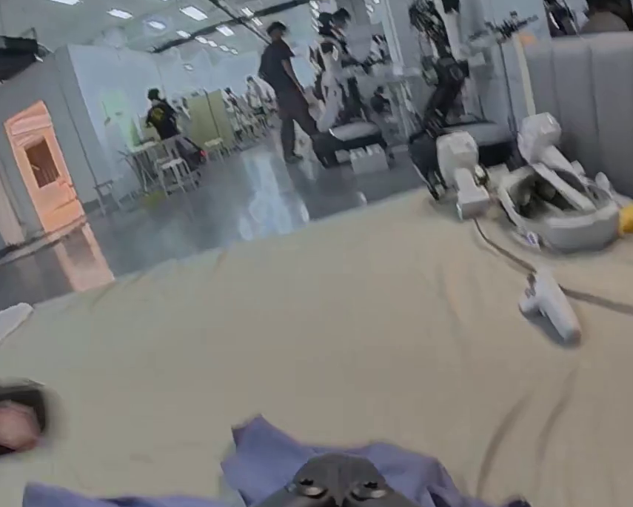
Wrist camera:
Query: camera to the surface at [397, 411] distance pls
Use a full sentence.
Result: Seen from the camera, the surface at [397, 411] lies at a depth of 46.1 cm.
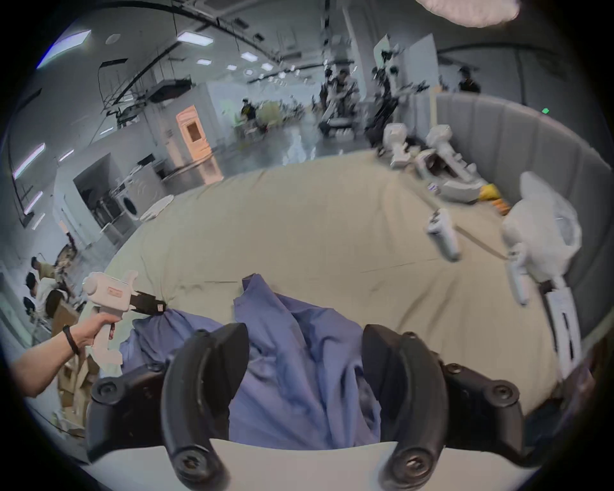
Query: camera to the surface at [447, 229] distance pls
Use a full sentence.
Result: Seen from the camera, the surface at [447, 229] lies at a depth of 31.7 cm.
